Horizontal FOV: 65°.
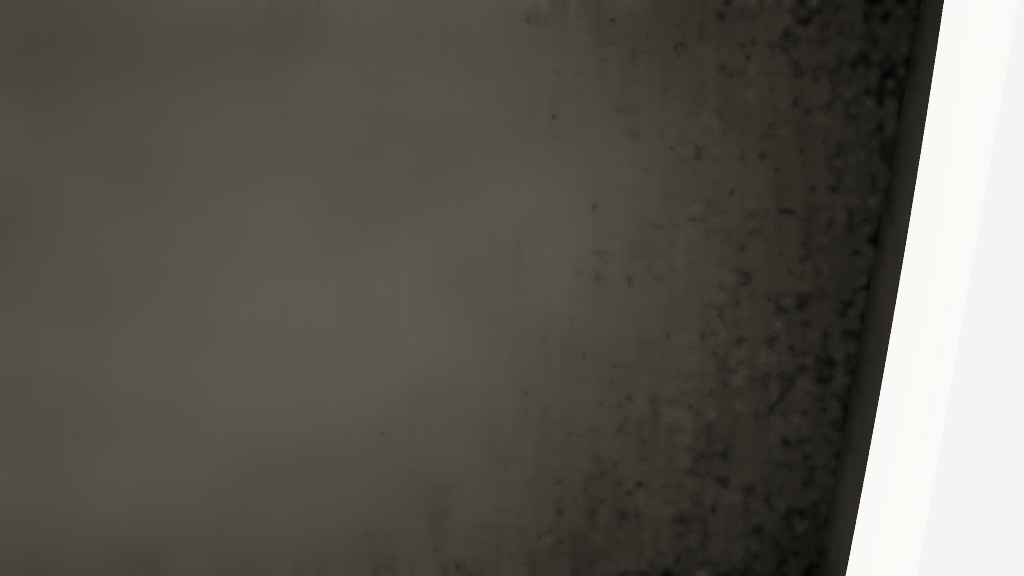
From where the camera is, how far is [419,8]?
9.6 centimetres

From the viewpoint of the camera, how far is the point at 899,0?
1.559ft

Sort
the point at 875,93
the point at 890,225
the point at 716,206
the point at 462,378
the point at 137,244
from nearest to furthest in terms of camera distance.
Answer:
the point at 137,244, the point at 462,378, the point at 716,206, the point at 875,93, the point at 890,225

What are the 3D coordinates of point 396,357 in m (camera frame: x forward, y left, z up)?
(0.103, 0.015, -0.009)

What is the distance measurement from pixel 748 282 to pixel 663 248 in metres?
0.086

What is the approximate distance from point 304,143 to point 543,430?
0.077m

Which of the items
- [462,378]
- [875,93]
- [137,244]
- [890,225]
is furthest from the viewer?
[890,225]

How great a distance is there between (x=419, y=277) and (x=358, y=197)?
0.64 inches

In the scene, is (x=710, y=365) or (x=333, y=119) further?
(x=710, y=365)

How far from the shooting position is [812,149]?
0.317 m

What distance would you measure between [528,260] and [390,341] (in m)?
0.035

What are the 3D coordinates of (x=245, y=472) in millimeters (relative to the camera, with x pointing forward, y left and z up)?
(83, 27, -19)

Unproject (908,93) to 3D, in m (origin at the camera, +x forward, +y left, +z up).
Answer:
(0.576, -0.282, 0.138)

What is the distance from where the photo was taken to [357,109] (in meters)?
0.090

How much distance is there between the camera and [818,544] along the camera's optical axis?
54.2 centimetres

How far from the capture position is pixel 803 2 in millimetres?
266

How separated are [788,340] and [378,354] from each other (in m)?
0.270

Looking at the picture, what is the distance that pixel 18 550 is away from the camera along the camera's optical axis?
64 millimetres

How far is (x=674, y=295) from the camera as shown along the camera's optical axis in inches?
7.72

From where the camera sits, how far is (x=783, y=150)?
0.274m

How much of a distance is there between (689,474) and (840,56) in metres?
0.203

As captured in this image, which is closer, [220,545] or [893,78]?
[220,545]
